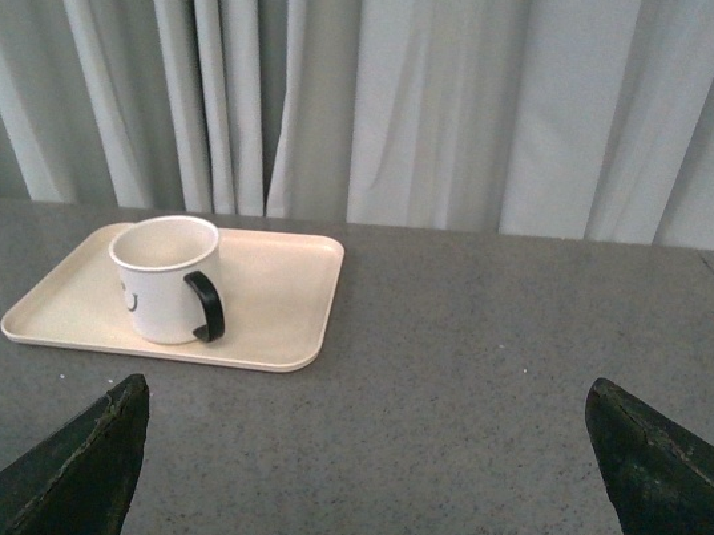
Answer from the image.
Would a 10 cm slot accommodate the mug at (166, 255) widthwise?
Yes.

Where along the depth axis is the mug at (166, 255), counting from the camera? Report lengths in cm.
Approximately 50.9 cm.

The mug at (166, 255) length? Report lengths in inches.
Approximately 4.7 in.

